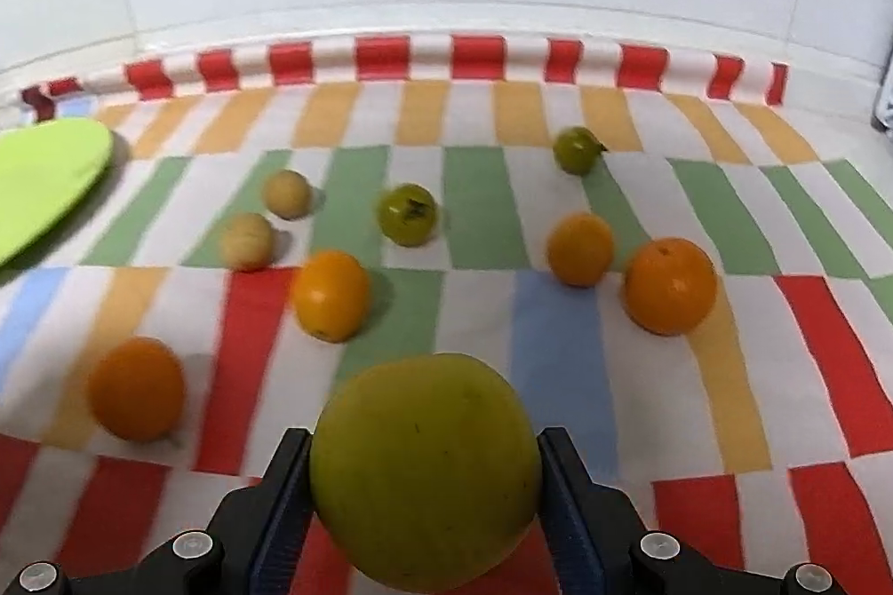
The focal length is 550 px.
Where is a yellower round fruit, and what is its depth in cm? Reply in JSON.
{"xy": [424, 469], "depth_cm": 9.2}
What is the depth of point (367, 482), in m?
0.093
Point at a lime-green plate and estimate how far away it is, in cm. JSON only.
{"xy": [19, 185], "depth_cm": 33.4}
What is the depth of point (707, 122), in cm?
37.3
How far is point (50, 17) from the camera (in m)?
0.383
